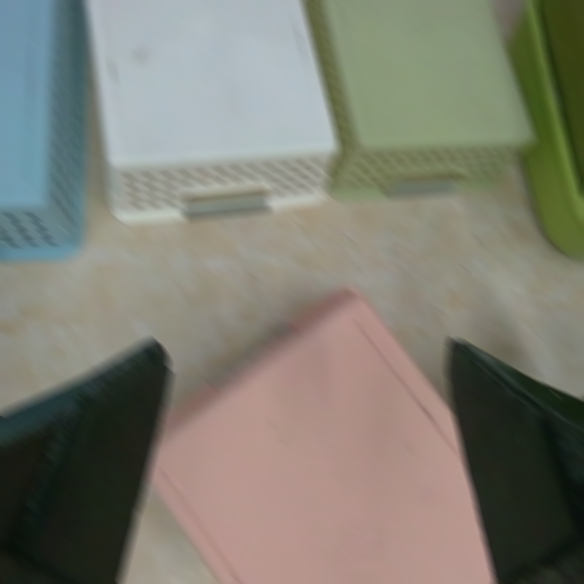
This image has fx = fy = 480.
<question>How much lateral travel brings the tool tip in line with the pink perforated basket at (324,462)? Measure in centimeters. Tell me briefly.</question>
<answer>Roughly 1.1 centimeters right.</answer>
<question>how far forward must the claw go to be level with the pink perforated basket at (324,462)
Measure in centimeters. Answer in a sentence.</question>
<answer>That'd be 3.3 centimeters.</answer>
